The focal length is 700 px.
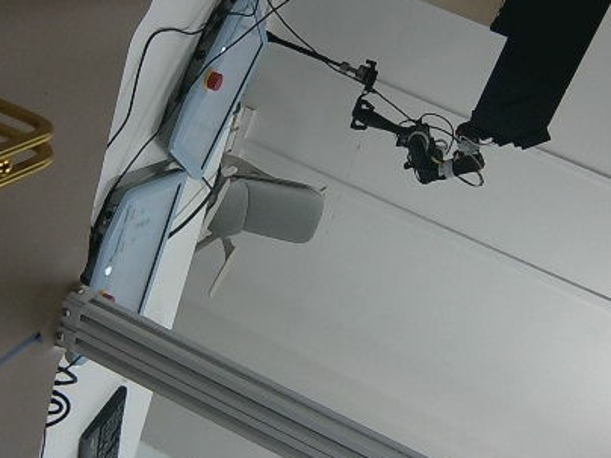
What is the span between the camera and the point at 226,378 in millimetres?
718

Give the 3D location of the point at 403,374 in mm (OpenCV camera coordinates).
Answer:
(406, 603, 2955)

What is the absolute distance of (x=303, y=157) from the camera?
2.72 m

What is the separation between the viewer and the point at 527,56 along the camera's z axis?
1101 mm

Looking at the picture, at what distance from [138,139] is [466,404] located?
2.28m

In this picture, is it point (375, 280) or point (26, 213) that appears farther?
point (375, 280)

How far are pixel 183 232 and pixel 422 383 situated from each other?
1.81m

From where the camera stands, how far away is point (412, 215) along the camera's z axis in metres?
2.68

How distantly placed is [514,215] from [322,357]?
103.2cm

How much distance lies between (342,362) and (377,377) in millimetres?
158

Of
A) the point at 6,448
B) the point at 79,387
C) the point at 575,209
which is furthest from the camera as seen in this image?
the point at 575,209

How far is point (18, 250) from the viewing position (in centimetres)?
61.4

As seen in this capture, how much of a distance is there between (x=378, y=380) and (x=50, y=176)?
2538 millimetres

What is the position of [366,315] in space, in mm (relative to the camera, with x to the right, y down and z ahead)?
(251, 353, 2902)

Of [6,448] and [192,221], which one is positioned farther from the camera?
[192,221]

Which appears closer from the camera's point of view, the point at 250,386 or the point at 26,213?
the point at 26,213

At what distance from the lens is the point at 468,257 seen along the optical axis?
267.4 cm

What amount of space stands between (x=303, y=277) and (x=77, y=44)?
2395mm

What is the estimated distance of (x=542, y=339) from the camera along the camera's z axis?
271.5 centimetres

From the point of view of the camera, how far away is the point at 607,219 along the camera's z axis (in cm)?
246.5

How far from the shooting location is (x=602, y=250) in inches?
98.84

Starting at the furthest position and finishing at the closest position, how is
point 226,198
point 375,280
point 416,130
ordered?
point 375,280
point 226,198
point 416,130

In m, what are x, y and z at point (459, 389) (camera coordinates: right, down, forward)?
(0.628, 0.654, 2.907)
